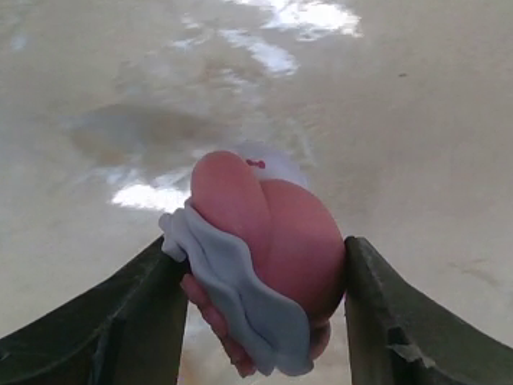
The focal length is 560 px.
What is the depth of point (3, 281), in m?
0.213
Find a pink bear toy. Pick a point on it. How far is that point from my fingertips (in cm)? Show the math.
Where the fingertips would meet: pixel (266, 247), depth ≈ 14.8 cm
Pink bear toy: pixel (257, 237), depth ≈ 12.7 cm
Forward = object depth - fingertip depth = 12.7 - 14.8 = -2.1 cm
Right of the fingertips ≈ -0.1 cm
Down from the fingertips ≈ -0.6 cm
Distance = √(forward² + right² + down²) = √((-2.1)² + (-0.1)² + (-0.6)²) = 2.2 cm
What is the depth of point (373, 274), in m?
0.111
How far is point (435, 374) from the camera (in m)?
0.062
